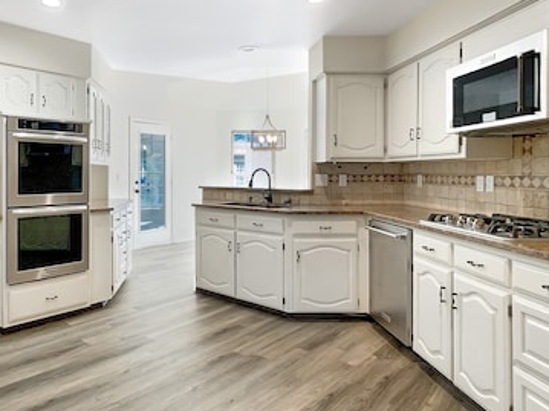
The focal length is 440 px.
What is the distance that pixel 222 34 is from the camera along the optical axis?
394cm

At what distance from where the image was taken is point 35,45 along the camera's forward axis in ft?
11.0

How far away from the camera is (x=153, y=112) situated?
20.8 feet

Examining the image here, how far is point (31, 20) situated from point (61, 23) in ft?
0.78

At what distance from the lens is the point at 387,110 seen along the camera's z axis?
404cm

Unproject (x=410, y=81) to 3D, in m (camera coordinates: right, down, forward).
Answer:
(1.04, -0.99, 3.71)

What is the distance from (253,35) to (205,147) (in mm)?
3350

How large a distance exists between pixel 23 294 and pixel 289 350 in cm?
201

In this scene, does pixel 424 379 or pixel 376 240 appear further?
pixel 376 240

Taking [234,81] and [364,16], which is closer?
[364,16]

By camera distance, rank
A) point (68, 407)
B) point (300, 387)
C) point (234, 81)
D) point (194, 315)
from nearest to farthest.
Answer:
point (68, 407)
point (300, 387)
point (194, 315)
point (234, 81)

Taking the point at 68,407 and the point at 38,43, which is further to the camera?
the point at 38,43

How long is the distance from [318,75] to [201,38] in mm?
1163

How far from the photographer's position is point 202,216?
416cm

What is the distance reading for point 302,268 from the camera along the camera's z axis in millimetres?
3684

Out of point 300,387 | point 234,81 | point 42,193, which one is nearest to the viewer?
point 300,387

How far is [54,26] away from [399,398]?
143 inches

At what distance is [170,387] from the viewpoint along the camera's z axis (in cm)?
246

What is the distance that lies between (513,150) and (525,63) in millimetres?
905

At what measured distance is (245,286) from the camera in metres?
3.93

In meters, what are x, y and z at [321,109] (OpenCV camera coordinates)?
(0.40, -0.89, 4.14)

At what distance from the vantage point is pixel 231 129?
287 inches

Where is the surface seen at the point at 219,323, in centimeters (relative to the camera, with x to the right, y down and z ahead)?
(-47, 94, 354)
